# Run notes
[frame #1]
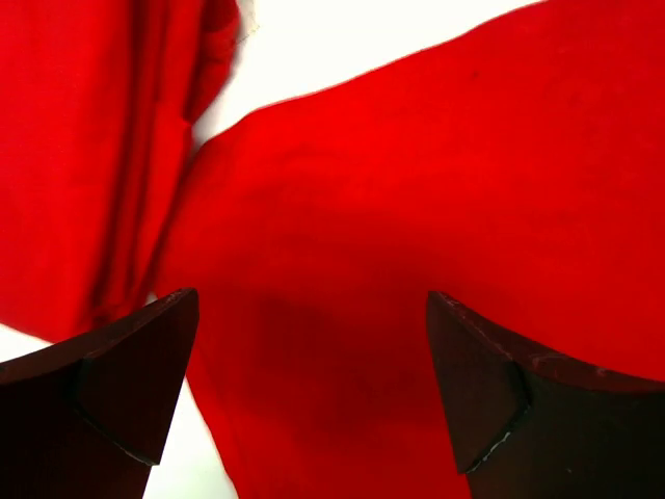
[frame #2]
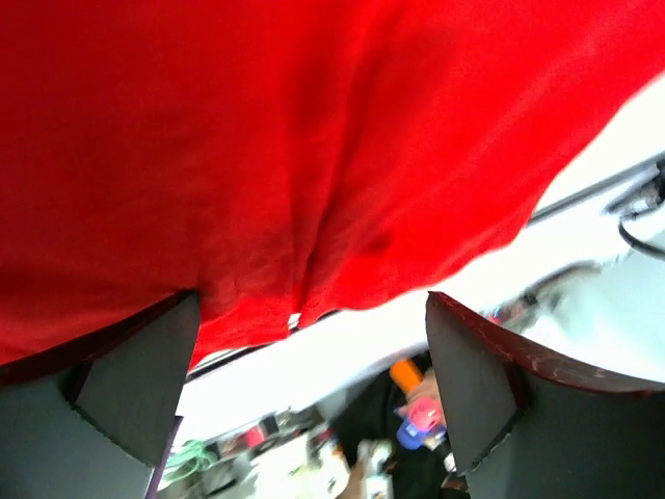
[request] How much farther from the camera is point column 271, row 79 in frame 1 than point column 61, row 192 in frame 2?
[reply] 13.5 centimeters
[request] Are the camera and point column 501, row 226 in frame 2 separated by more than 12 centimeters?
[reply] yes
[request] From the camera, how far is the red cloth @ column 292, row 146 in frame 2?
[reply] 9.7 centimeters
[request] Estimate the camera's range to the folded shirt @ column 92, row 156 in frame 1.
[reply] 17.0 centimeters
